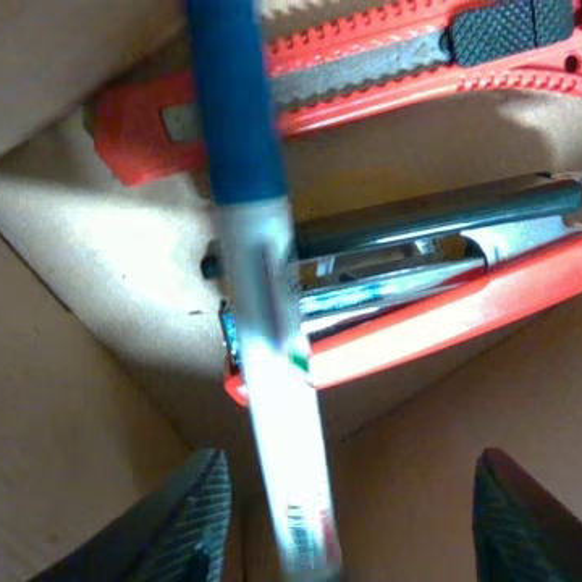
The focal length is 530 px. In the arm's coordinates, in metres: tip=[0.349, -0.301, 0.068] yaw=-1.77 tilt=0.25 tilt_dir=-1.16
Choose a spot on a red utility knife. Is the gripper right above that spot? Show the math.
Red utility knife: pixel (372, 65)
Where the gripper would land: (325, 437)
Gap right in the image ≈ 0.021 m
Gap up in the image ≈ 0.076 m
Image right, in the arm's axes = (cos(yaw), sin(yaw)) = (cos(-1.77), sin(-1.77)) = (-0.198, -0.980)
Image up, in the arm's axes = (-sin(yaw), cos(yaw)) = (0.980, -0.198)
Move = gap right × image right + gap up × image up = 0.021 × (-0.198, -0.980) + 0.076 × (0.980, -0.198) = (0.070, -0.036) m
Goal = tip + move = (0.349, -0.301) + (0.070, -0.036) = (0.419, -0.337) m
Distance to move = √(0.070² + (-0.036)²) = 0.079 m
Lined up (within 0.02 m)? 0.079 ≥ 0.02, so no
